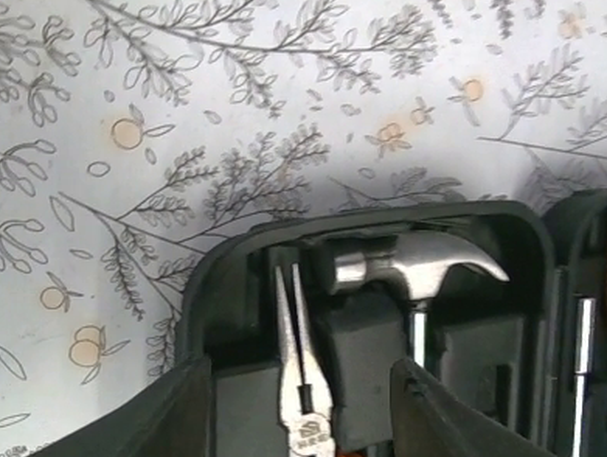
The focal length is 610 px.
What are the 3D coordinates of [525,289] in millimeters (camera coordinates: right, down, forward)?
(86, 24, 231)

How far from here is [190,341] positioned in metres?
0.168

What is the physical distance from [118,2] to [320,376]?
13.1 cm

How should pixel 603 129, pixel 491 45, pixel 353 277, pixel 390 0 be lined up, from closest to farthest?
1. pixel 353 277
2. pixel 390 0
3. pixel 491 45
4. pixel 603 129

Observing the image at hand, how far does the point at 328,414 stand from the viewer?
20.1 cm

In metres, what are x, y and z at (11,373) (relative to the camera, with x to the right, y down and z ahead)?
(-0.088, 0.044, 0.179)

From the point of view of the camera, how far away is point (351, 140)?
0.725ft

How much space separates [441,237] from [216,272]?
0.085 metres

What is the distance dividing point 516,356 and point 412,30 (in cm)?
13.0

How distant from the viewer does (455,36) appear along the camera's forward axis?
236 mm

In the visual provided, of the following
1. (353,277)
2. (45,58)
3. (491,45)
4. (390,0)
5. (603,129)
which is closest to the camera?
(45,58)

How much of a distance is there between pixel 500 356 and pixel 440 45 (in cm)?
12.0

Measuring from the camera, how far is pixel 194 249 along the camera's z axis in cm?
20.0

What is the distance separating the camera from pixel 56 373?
18.4 centimetres

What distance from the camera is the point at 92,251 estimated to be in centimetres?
18.6

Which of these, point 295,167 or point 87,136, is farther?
point 295,167

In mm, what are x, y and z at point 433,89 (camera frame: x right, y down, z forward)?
(50, -52, 234)

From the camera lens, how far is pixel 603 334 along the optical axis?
27.1cm

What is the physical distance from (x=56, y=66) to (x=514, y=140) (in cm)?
17.6

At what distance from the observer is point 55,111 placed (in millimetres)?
178

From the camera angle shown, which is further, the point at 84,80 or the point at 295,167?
the point at 295,167

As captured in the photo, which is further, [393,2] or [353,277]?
[393,2]
